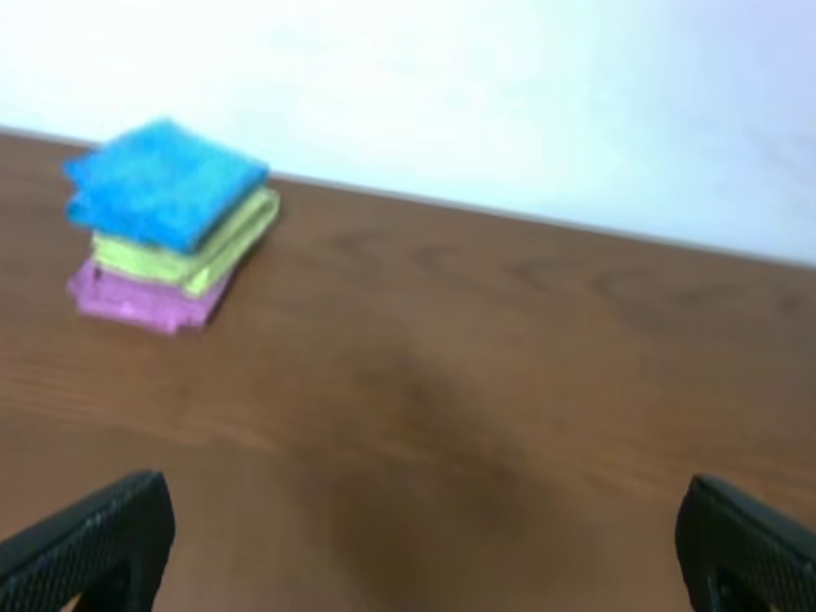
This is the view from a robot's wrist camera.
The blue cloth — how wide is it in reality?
about 11.9 cm
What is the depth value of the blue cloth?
about 46.6 cm
